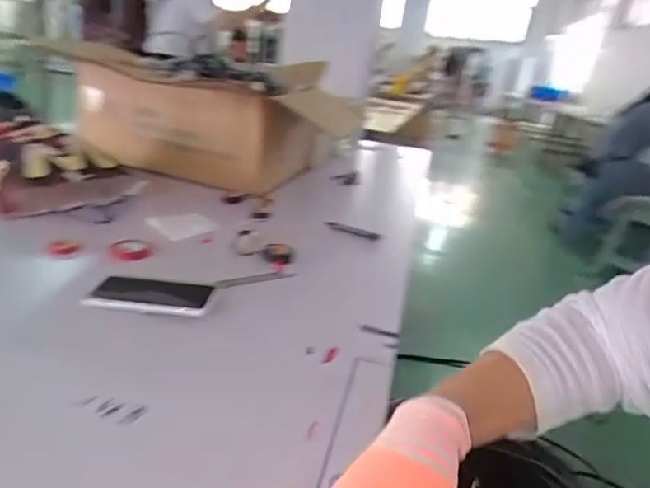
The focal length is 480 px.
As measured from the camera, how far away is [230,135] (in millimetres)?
1189

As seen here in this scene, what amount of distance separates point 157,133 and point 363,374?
88.6 cm

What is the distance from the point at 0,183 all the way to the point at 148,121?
0.433 metres

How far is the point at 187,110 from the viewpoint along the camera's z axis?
113.0 cm

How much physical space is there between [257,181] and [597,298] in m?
1.034

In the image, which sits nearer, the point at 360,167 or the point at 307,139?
the point at 307,139

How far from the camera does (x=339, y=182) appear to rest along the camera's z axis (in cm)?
138.1

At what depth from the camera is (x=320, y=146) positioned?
4.429ft

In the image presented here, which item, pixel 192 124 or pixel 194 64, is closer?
pixel 194 64

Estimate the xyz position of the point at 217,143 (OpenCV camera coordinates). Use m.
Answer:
(-0.276, -0.259, 1.212)

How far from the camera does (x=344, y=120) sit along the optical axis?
1344mm

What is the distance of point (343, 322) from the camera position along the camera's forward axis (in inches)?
35.14

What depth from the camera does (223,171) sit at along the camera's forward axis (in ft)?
3.961

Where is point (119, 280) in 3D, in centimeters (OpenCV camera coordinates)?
(-29.0, 5.2, 65.4)

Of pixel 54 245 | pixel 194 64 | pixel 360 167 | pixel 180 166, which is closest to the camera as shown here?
pixel 54 245

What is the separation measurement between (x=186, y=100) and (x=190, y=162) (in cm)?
14.5

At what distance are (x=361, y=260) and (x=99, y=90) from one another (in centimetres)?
80.2

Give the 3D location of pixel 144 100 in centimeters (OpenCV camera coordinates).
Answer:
(-44.9, -35.5, 115.8)

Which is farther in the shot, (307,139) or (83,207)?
(307,139)

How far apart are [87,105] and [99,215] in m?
0.537

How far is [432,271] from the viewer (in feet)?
9.225

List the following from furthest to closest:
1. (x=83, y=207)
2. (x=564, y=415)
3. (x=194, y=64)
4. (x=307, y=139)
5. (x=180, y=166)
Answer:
(x=307, y=139), (x=180, y=166), (x=194, y=64), (x=83, y=207), (x=564, y=415)

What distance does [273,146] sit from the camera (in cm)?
122.6
